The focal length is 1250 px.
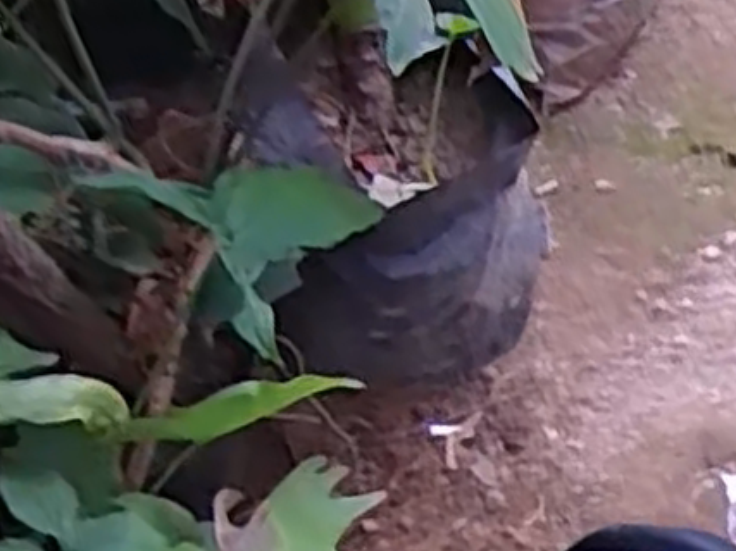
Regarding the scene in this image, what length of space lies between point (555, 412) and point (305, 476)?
12.40 inches

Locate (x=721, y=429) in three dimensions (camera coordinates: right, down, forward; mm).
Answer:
(290, 127, 1002)

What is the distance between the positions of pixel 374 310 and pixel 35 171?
0.294m

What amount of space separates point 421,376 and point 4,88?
1.293ft

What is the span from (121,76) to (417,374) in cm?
47.0

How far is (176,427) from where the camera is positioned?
73.6 centimetres

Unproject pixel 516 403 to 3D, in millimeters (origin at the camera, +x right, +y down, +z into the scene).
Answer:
(123, 107, 1030)

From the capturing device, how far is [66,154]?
28.83 inches

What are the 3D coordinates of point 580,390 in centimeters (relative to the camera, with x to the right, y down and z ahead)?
(17.7, 9.6, 103.2)

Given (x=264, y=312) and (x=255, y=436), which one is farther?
(x=255, y=436)

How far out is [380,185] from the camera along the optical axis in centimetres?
97.9

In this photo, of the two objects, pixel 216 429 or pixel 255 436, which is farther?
pixel 255 436

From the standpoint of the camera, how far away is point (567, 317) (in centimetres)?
108.2

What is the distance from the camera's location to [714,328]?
3.479ft

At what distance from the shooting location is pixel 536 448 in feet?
3.296

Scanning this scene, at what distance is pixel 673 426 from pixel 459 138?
11.71 inches

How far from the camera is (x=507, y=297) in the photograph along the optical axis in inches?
40.16

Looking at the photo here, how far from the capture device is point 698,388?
1027 mm

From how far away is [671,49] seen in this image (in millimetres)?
1267

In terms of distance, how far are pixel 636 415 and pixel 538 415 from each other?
0.268ft
